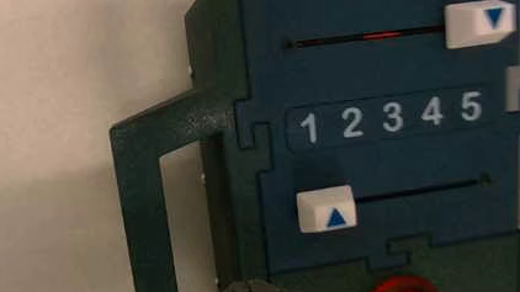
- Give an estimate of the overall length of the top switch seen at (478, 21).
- 0.8 inches.
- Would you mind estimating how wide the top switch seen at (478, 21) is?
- 0.5 inches.
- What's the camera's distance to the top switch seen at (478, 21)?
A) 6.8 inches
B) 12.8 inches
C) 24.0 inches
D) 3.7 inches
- A
